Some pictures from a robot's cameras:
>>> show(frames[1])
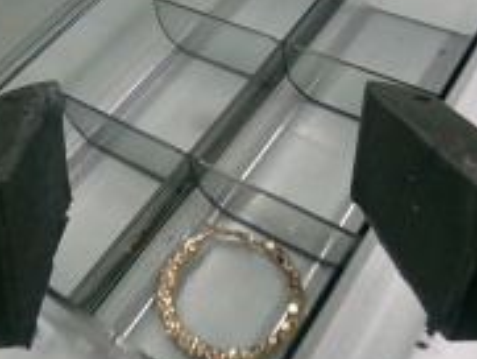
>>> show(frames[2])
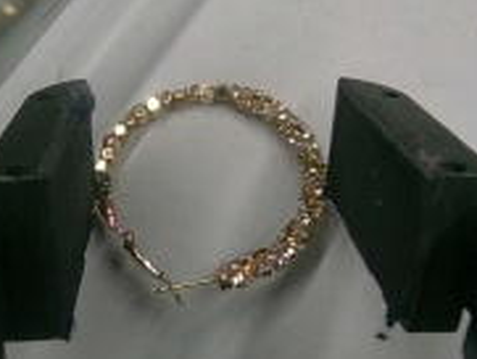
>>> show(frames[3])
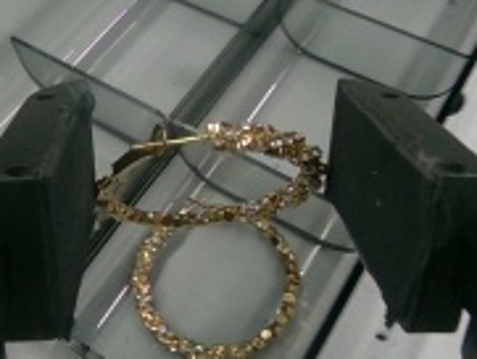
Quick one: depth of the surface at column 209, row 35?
Approximately 19.8 centimetres.
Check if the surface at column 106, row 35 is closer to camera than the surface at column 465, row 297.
Nope.
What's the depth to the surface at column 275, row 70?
Approximately 18.8 centimetres.
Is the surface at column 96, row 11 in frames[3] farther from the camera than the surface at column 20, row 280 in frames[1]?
Yep.
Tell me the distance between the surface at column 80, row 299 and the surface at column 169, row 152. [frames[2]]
Approximately 3.3 centimetres.
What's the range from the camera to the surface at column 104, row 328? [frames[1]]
Approximately 16.8 centimetres.
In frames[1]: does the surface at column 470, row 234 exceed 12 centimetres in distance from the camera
Nope.
